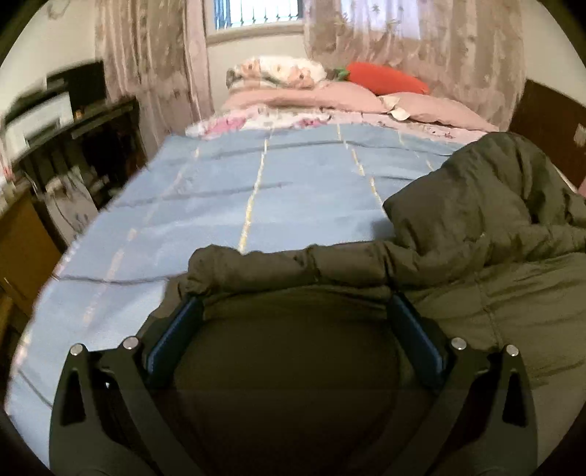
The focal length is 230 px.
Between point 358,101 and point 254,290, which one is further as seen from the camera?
point 358,101

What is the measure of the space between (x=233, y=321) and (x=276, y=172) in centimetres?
26.4

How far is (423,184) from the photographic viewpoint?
149 millimetres

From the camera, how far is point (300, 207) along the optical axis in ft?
0.877

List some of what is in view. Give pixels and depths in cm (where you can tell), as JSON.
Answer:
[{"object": "olive-green puffy quilted jacket", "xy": [487, 227]}, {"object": "blue striped bedspread", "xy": [278, 190], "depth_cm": 29.8}]

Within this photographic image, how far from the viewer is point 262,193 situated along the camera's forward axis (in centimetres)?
29.7

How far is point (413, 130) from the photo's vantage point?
619 millimetres

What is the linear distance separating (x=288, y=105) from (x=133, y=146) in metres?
1.066

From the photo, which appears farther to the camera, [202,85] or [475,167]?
[202,85]

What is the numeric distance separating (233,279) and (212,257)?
20 millimetres

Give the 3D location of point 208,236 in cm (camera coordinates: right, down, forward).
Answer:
(-9.3, 0.5, 23.5)

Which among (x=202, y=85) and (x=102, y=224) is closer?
(x=102, y=224)

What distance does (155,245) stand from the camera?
0.228 meters

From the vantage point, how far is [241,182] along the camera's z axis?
32.5 centimetres

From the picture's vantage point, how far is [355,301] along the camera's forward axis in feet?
0.410

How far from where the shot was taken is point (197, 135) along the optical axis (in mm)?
565

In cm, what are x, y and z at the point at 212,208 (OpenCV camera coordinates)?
(-10.3, -3.0, 27.7)

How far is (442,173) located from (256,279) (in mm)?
160
